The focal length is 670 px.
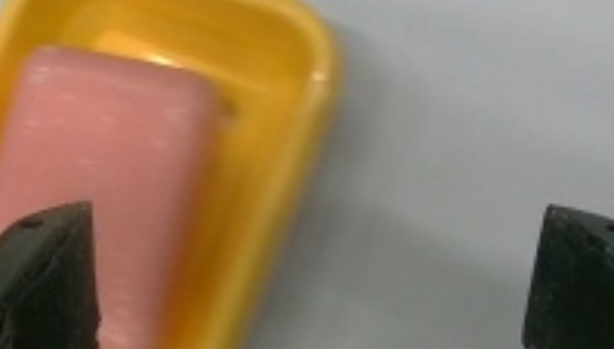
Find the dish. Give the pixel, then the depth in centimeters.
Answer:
(288, 35), 18.3 centimeters

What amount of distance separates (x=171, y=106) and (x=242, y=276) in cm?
4.6

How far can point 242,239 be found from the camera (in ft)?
0.54

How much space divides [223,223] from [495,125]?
89 mm

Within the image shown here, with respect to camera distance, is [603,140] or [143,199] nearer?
[143,199]

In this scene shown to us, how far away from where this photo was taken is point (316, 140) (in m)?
0.17

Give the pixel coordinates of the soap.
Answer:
[103,186]

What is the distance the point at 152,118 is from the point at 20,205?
0.128 ft

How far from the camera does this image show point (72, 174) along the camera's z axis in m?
0.16

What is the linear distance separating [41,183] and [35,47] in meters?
0.05

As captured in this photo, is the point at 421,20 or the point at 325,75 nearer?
the point at 325,75

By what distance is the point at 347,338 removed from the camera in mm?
195

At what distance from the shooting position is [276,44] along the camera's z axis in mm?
189

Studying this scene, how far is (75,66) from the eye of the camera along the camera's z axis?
6.61 inches

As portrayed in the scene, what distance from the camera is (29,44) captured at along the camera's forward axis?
0.609 feet

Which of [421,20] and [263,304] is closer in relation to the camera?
[263,304]

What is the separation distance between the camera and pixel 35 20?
186 mm

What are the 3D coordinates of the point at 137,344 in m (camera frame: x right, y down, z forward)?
(-0.041, 0.041, 0.155)

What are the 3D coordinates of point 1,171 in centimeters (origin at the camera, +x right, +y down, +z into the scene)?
(-7.7, -0.1, 16.2)
